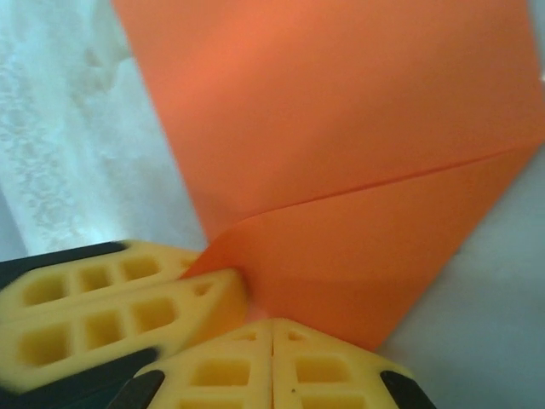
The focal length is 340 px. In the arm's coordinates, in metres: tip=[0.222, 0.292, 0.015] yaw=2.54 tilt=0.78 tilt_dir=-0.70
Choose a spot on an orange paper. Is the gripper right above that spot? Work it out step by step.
Orange paper: pixel (347, 135)
Going straight down, the gripper lands at: (293, 321)
Offset right in the image ≈ 0.014 m
Offset up in the image ≈ 0.056 m
Image right, in the arm's axes = (cos(yaw), sin(yaw)) = (cos(2.54), sin(2.54)) = (-0.824, 0.566)
Image up, in the arm's axes = (-sin(yaw), cos(yaw)) = (-0.566, -0.824)
Move = offset right × image right + offset up × image up = 0.014 × (-0.824, 0.566) + 0.056 × (-0.566, -0.824) = (-0.043, -0.038) m
New position = tip + move = (0.222, 0.292) + (-0.043, -0.038) = (0.179, 0.254) m
Length of the move = √((-0.043)² + (-0.038)²) = 0.057 m
Lined up (within 0.02 m)? 0.057 ≥ 0.02, so no
